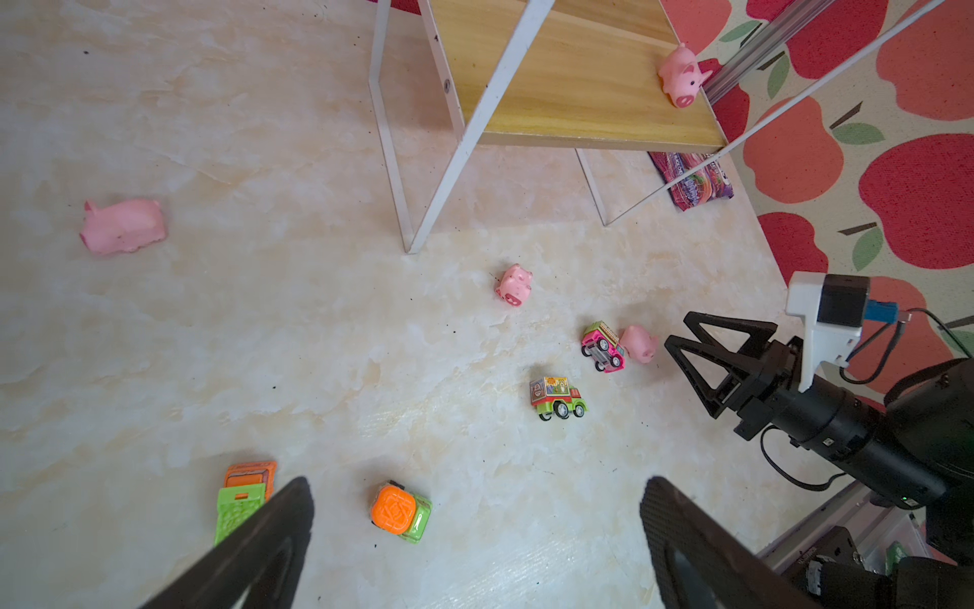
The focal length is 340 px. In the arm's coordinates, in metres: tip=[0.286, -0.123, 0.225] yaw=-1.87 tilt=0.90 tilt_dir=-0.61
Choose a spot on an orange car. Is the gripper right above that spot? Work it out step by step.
Orange car: pixel (401, 511)
Going straight down, the gripper lands at: (381, 461)
Offset right in the picture ≈ 0.012 m
Offset up in the picture ≈ -0.030 m
Picture right, in the arm's axes = (cos(yaw), sin(yaw)) = (cos(-1.87), sin(-1.87)) = (-0.295, -0.956)
Picture up, in the arm's axes = (-sin(yaw), cos(yaw)) = (0.956, -0.295)
Move = offset right × picture right + offset up × picture up = 0.012 × (-0.295, -0.956) + (-0.030) × (0.956, -0.295) = (-0.032, -0.003) m
New position = tip + move = (0.286, -0.123) + (-0.032, -0.003) = (0.254, -0.126) m
Distance to move = √((-0.032)² + (-0.003)²) = 0.032 m
Lined up (within 0.02 m)? 0.032 ≥ 0.02, so no
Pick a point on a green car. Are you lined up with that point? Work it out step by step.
Green car: pixel (237, 506)
Going straight down, the gripper lands at: (381, 461)
Offset right in the picture ≈ -0.090 m
Offset up in the picture ≈ -0.021 m
Picture right, in the arm's axes = (cos(yaw), sin(yaw)) = (cos(-1.87), sin(-1.87)) = (-0.295, -0.956)
Picture up, in the arm's axes = (-sin(yaw), cos(yaw)) = (0.956, -0.295)
Move = offset right × picture right + offset up × picture up = -0.090 × (-0.295, -0.956) + (-0.021) × (0.956, -0.295) = (0.006, 0.092) m
New position = tip + move = (0.286, -0.123) + (0.006, 0.092) = (0.292, -0.031) m
Distance to move = √(0.006² + 0.092²) = 0.092 m
Lined up (within 0.02 m)? 0.092 ≥ 0.02, so no
